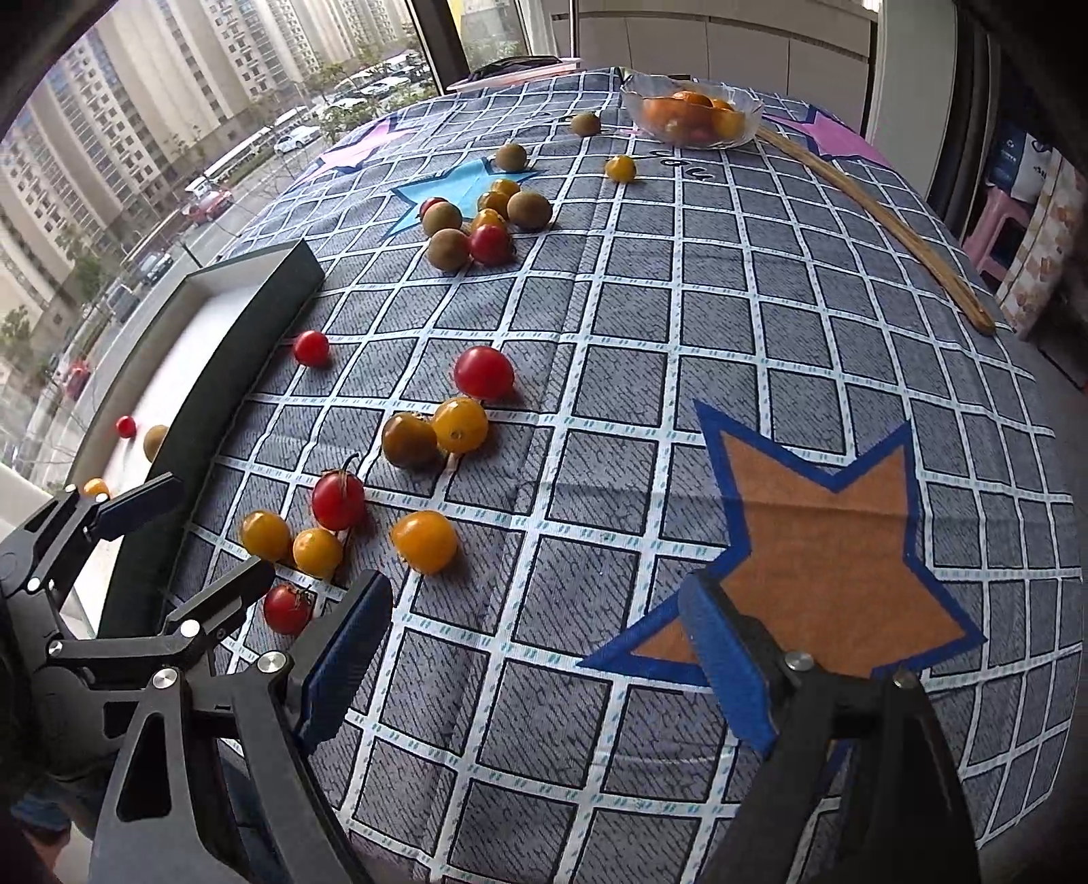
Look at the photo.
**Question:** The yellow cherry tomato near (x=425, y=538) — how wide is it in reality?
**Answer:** About 2.1 centimetres

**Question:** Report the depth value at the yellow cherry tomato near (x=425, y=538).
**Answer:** About 13.4 centimetres

